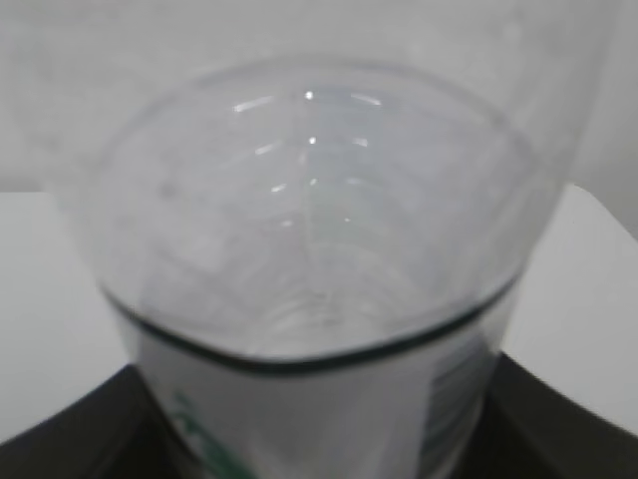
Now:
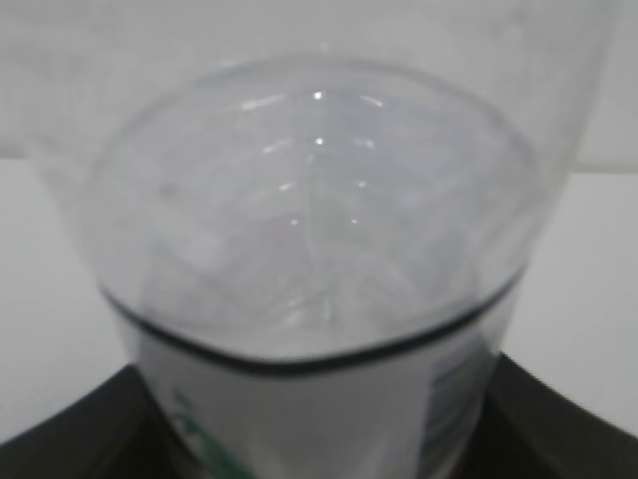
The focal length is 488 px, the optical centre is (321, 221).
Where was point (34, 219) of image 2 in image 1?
out of view
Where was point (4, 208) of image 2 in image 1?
out of view
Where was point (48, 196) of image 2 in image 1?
out of view
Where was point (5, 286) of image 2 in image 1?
out of view
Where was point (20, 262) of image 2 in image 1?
out of view
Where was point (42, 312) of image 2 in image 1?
out of view
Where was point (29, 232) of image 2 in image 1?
out of view
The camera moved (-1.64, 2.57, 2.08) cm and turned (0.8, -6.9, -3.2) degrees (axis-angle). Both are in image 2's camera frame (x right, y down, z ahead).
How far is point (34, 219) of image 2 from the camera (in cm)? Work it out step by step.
Same point in image 1: out of view, so can't triangulate
Depth ≈ 33.1 cm
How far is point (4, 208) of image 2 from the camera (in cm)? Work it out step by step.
Same point in image 1: out of view, so can't triangulate
Depth ≈ 34.2 cm
